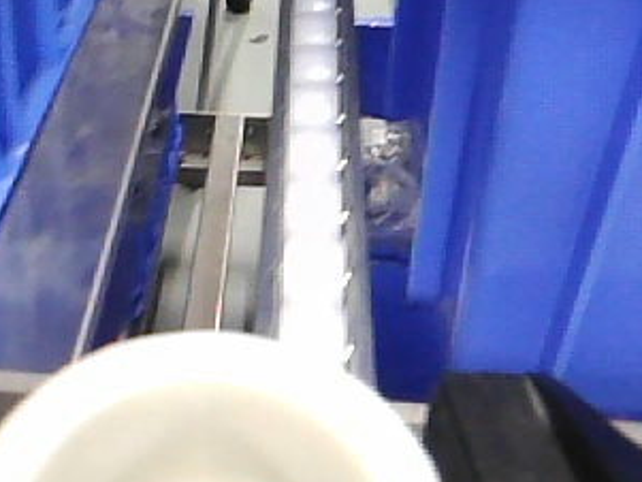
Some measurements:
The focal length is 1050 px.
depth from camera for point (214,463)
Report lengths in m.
0.104 meters
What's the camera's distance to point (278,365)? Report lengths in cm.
10.4 centimeters
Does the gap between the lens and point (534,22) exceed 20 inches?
no
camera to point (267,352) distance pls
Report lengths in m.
0.105 meters
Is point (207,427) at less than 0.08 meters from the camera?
no
